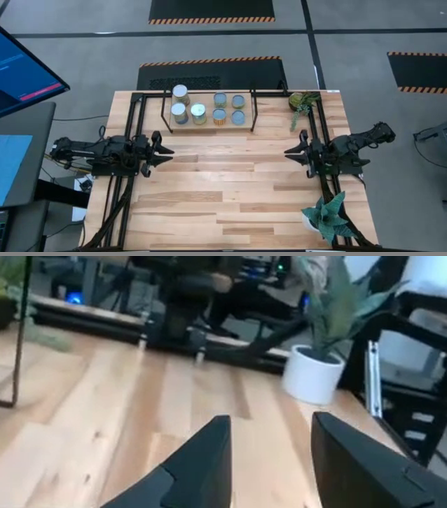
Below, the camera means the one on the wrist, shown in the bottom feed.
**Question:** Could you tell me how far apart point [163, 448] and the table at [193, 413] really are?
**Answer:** approx. 0.107m

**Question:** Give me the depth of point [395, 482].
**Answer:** approx. 0.067m

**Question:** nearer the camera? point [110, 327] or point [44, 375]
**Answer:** point [44, 375]

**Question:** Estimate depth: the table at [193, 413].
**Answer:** approx. 0.555m

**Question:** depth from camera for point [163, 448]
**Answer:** approx. 0.456m

